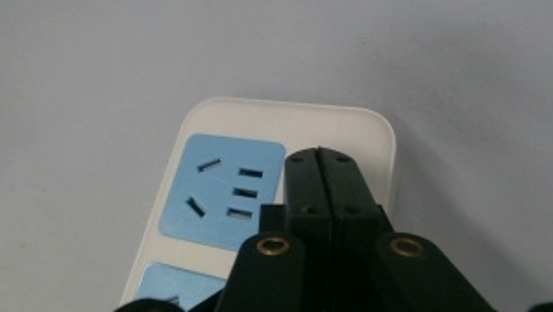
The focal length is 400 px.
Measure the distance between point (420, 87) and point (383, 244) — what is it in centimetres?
9.5

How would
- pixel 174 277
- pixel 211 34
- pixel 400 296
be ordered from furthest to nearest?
pixel 211 34 → pixel 174 277 → pixel 400 296

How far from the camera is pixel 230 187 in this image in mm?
121

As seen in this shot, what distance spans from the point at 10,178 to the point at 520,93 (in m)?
0.218

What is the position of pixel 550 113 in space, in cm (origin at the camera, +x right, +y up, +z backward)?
(9.0, 1.4, -13.1)

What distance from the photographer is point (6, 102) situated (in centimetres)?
21.1

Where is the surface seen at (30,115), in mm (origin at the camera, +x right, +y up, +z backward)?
(-125, 21, -202)

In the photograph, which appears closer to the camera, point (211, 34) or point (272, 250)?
point (272, 250)

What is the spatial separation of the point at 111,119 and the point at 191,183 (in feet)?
0.270

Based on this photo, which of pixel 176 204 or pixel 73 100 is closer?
pixel 176 204

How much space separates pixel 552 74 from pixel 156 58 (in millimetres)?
163

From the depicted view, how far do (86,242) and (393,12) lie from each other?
157mm

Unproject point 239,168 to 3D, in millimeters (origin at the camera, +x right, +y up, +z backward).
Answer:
(-11, -4, -122)

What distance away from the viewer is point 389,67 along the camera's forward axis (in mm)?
155

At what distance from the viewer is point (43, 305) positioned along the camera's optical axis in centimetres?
15.7

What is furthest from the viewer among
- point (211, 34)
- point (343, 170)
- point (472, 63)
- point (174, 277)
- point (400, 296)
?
point (211, 34)

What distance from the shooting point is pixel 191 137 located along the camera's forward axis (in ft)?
0.431

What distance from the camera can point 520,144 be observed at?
0.130m

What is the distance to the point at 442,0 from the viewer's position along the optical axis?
16.0 centimetres

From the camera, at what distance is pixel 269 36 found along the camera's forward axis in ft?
0.583

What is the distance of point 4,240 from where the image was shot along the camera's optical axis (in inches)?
6.89

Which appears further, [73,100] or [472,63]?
[73,100]

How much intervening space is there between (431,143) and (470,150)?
1.2 cm
